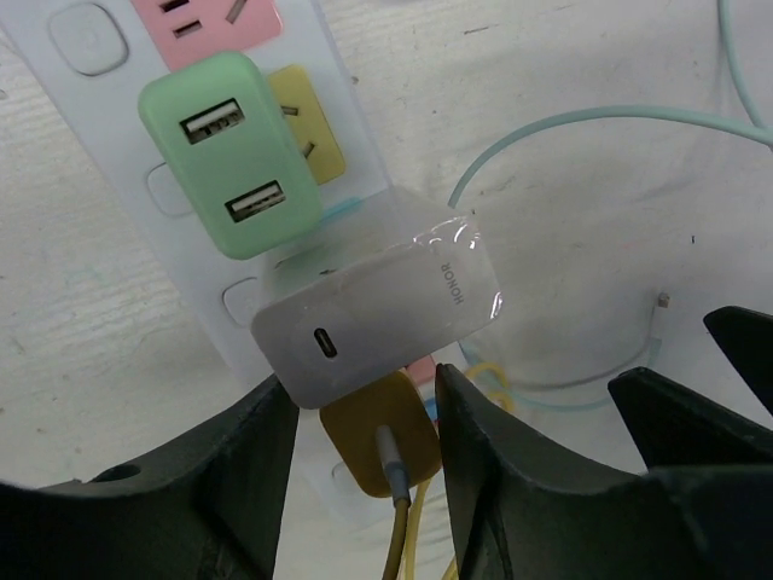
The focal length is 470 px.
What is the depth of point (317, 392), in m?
0.107
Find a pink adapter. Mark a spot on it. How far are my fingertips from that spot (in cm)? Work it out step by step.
Where the fingertips would meet: pixel (368, 371), depth ~ 14.8 cm
Pink adapter: pixel (189, 30), depth ~ 12.5 cm
Forward = object depth - fingertip depth = 12.5 - 14.8 = -2.3 cm
Right of the fingertips ~ -4.7 cm
Down from the fingertips ~ -9.5 cm
Straight-line distance = sqrt(forward**2 + right**2 + down**2) = sqrt((-2.3)**2 + (-4.7)**2 + (-9.5)**2) = 10.8 cm
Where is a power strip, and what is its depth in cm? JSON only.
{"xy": [92, 54], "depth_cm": 12.6}
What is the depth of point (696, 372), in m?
0.250
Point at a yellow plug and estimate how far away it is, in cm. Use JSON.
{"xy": [291, 85], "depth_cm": 13.4}
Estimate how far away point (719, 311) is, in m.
0.186
